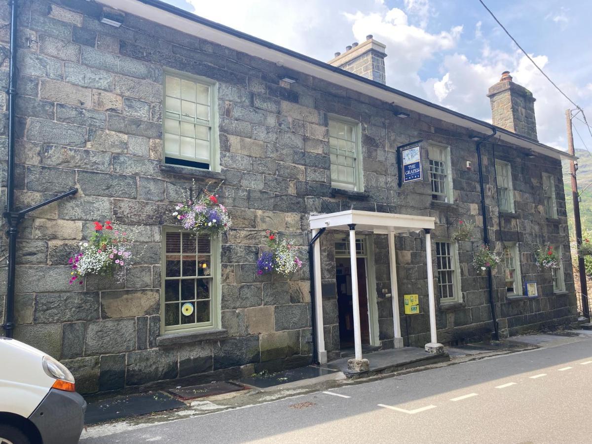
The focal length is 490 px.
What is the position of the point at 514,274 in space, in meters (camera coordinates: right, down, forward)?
(7.26, 1.75, 16.16)

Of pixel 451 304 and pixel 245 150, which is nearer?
pixel 245 150

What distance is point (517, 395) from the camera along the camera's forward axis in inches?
284

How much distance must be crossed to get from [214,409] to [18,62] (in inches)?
227

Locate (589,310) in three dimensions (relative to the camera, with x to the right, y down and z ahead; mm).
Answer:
(12383, 3739, 20500)

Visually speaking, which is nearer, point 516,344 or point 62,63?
point 62,63

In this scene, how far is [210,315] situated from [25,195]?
3.61m

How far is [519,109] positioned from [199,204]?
14267mm

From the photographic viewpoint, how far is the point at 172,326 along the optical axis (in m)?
8.28

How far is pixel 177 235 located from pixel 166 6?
12.6 ft

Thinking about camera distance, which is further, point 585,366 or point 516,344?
point 516,344

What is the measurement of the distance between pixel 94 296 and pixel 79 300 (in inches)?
9.2

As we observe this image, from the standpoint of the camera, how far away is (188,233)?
8.72 meters

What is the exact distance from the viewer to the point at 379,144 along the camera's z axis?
12.2 meters

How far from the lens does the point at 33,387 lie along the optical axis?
416 cm

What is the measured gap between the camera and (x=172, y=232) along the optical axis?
28.0 feet

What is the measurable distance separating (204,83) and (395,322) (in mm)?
7027

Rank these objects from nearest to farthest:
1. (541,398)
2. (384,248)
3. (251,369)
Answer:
1. (541,398)
2. (251,369)
3. (384,248)

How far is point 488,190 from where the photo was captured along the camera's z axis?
604 inches

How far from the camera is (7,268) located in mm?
6676

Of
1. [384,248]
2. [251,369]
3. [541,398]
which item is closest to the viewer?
[541,398]

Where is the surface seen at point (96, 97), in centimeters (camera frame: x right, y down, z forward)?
(-319, -199, 779)

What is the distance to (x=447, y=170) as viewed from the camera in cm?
1416
